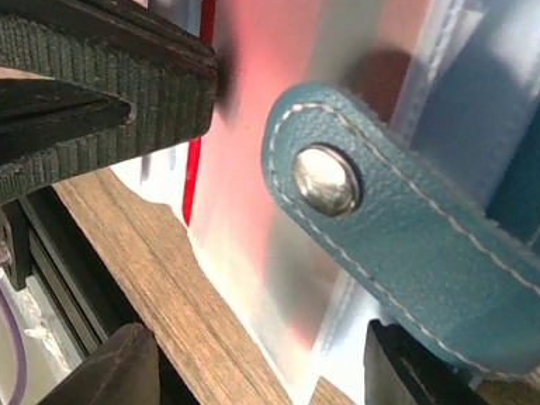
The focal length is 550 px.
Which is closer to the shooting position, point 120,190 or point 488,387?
point 488,387

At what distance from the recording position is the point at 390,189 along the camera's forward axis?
0.200ft

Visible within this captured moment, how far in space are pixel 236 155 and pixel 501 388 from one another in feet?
0.196

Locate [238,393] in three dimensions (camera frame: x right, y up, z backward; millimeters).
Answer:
(-10, -56, -167)

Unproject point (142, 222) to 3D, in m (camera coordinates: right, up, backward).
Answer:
(-0.042, -0.007, -0.180)

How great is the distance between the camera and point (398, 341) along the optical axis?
0.086 metres

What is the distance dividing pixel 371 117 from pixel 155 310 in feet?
0.506

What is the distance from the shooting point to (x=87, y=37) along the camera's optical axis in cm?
8.2

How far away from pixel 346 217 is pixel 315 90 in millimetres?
15

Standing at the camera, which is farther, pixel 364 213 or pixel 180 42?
pixel 180 42

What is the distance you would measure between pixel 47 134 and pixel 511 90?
0.077 metres

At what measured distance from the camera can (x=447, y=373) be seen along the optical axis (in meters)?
0.076

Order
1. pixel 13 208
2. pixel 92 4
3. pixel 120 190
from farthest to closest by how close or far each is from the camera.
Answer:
pixel 13 208 > pixel 120 190 > pixel 92 4

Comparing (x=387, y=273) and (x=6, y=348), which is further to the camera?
(x=6, y=348)

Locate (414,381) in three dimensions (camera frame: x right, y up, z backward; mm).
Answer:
(19, -23, -74)

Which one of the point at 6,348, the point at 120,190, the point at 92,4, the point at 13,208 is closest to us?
the point at 92,4

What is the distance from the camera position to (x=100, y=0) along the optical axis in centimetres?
8.9

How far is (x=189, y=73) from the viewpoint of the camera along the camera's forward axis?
92mm

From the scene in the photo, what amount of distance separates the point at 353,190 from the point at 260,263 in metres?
0.049

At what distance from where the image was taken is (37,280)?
32.3cm

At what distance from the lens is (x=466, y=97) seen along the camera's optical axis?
0.213 ft

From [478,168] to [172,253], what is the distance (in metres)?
0.119

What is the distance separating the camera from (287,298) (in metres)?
0.103
